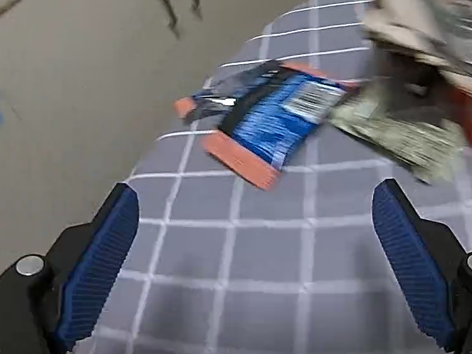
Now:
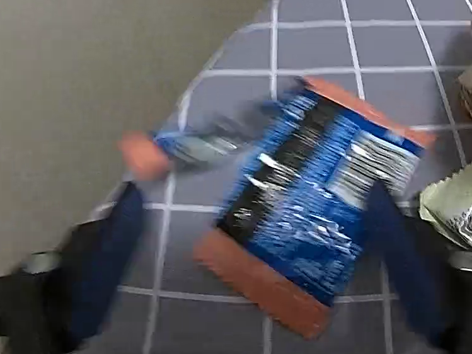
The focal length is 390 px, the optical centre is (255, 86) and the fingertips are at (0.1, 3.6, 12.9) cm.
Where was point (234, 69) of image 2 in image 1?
[239, 62]
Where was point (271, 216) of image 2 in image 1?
[245, 119]
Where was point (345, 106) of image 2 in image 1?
[299, 69]
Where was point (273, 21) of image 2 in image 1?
[268, 33]
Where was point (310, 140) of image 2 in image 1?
[275, 85]
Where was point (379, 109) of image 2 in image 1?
[325, 72]
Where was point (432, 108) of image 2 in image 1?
[363, 69]
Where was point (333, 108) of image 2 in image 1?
[291, 71]
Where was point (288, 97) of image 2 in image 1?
[265, 68]
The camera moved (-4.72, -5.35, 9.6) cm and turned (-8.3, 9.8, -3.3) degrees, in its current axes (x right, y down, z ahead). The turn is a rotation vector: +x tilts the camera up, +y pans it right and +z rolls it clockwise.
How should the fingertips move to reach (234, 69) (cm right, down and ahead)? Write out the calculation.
Same point in image 1: (239, 62)
Lens distortion: small
Without the rotation = (239, 62) rotated by (8.3, -9.8, 3.3) degrees = (173, 0)
Disparity in y = 0 − 69 = -69 px
Pixels from centre = 0 − 86 = -86 px
Depth = (focal length × move down − pixels from centre × move ahead) ÷ disparity = (390 × (-5.35) − (-86) × 9.6) ÷ (-69) = (-2086.5 − (-825.6)) ÷ (-69) = -1260.9 ÷ (-69) = 18.3 cm
Right of the camera = (x − centre x) × depth ÷ focal length = (234 − 255) × 18.3 ÷ 390 = -1.0 cm
Down from the camera = (y − centre y) × depth ÷ focal length = (69 − 86) × 18.3 ÷ 390 = -0.8 cm
Offset = (right, down, depth) − fingertips = (-1.0, -0.8, 18.3) − (0.1, 3.6, 12.9) = (-1.1, -4.4, 5.4) cm
Is that point where the fingertips would close? no
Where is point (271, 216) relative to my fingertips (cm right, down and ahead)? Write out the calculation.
Same point in image 1: (245, 119)
Lens distortion: small
Without the rotation = (245, 119) rotated by (8.3, -9.8, 3.3) degrees = (177, 60)
Disparity in y = 60 − 216 = -156 px
Pixels from centre = 60 − 86 = -26 px
Depth = (focal length × move down − pixels from centre × move ahead) ÷ disparity = (390 × (-5.35) − (-26) × 9.6) ÷ (-156) = (-2086.5 − (-249.6)) ÷ (-156) = -1836.9 ÷ (-156) = 11.8 cm
Right of the camera ≈ 0.5 cm
Down from the camera ≈ 4.1 cm
Offset = (right, down, depth) − fingertips = (0.5, 4.1, 11.8) − (0.1, 3.6, 12.9) = (0.4, 0.5, -1.1) cm
Is that point where the fingertips would close? yes
